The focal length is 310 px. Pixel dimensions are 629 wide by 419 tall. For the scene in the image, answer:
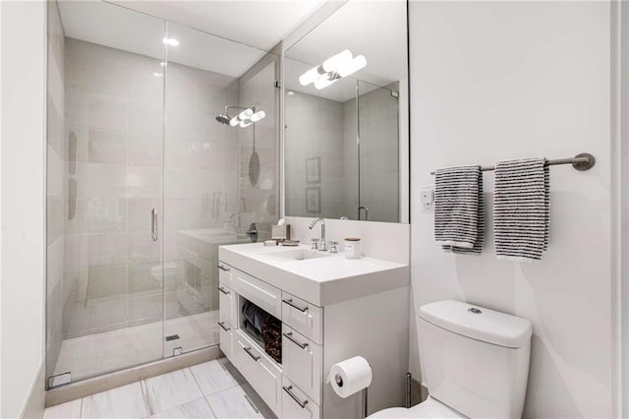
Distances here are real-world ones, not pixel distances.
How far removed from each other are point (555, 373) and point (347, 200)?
128 cm

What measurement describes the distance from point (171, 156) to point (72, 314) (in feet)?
4.06

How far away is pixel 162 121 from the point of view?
2.28 metres

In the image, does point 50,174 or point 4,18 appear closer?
point 4,18

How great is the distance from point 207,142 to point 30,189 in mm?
1159

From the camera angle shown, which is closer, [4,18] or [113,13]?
[4,18]

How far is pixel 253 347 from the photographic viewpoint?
5.86 ft

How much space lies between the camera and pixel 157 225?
7.48ft

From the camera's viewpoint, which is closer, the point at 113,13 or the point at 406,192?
the point at 406,192

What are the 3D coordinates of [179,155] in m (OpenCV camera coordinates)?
(-1.02, -0.40, 2.34)

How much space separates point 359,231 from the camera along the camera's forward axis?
1.86m

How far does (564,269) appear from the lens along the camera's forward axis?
3.49ft

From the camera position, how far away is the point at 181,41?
2293 millimetres

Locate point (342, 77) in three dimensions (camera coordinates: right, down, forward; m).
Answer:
(0.18, -0.85, 2.01)

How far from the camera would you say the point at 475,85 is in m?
1.31

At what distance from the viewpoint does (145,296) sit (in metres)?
2.27

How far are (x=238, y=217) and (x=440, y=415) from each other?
188cm

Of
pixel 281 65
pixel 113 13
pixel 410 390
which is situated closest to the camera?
pixel 410 390

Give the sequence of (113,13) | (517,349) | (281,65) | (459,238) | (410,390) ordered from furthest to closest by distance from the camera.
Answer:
(281,65)
(113,13)
(410,390)
(459,238)
(517,349)

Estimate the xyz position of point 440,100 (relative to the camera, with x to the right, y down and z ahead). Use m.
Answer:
(0.59, -0.51, 1.45)

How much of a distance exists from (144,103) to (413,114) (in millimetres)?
1855

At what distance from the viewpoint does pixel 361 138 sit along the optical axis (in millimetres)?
1907

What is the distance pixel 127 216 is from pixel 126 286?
51 centimetres
